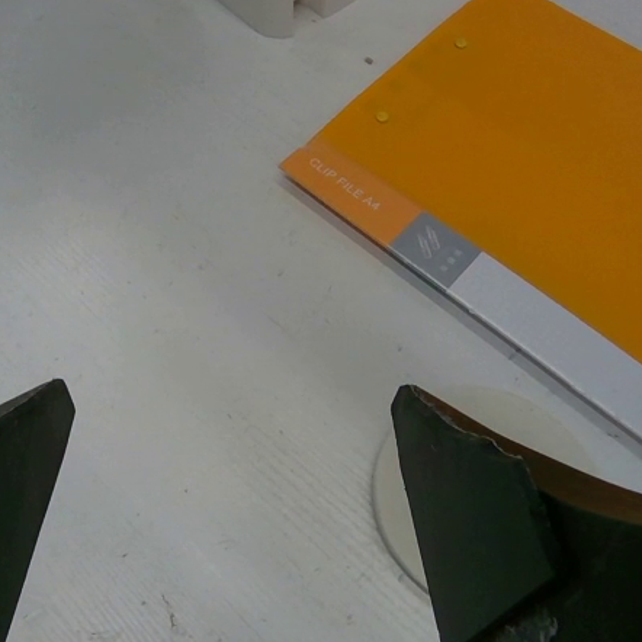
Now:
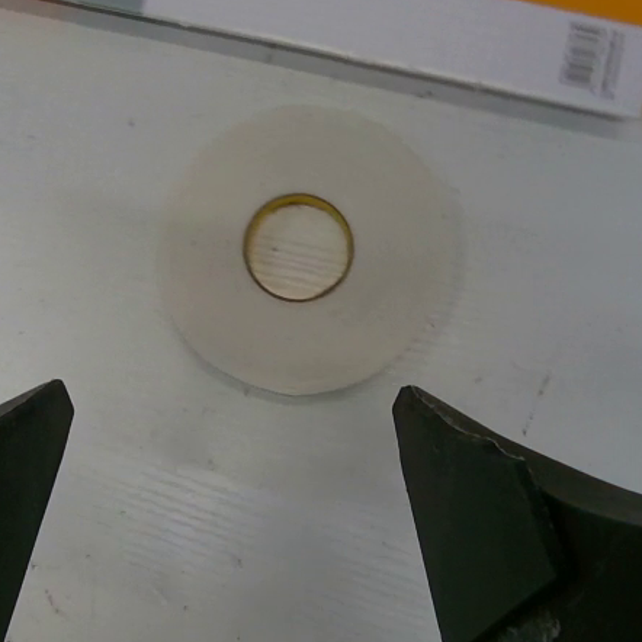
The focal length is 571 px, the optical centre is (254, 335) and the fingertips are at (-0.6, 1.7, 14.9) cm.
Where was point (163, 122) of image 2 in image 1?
[423, 360]
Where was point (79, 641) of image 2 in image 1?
out of view
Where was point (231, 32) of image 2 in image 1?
[498, 331]
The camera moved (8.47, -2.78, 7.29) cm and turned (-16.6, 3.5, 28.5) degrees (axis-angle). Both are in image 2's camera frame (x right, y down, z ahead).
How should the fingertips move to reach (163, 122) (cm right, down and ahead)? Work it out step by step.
Match in image 1: (423, 360)
Lens distortion: small
Without the rotation = (423, 360) rotated by (16.6, -3.5, -28.5) degrees = (344, 120)
Shift in x = 344 - 163 = 181 px
Pixels from centre = 344 - 254 = 90 px
Depth = (focal length * move right - pixels from centre * move ahead) / shift = (571 * 8.47 - 90 * 7.29) / 181 = (4836.37 - 656.1) / 181 = 4180.27 / 181 = 23.1 cm
Right of the camera = (x - centre x) * depth / focal length = (163 - 254) * 23.1 / 571 = -3.7 cm
Down from the camera = (y - centre y) * depth / focal length = (122 - 335) * 23.1 / 571 = -8.6 cm
Offset = (right, down, depth) - fingertips = (-3.7, -8.6, 23.1) - (-0.6, 1.7, 14.9) = (-3.1, -10.3, 8.2) cm
Between the fingers? no
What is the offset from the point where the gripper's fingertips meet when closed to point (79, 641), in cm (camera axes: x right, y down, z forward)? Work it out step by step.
Match in image 1: out of view, so can't triangulate
Estimated depth: about 22.7 cm
Right of the camera: about -7.1 cm
Down from the camera: about 12.3 cm
Offset = (right, down, depth) - fingertips = (-7.1, 12.3, 22.7) - (-0.6, 1.7, 14.9) = (-6.5, 10.6, 7.8) cm
Between the fingers? no
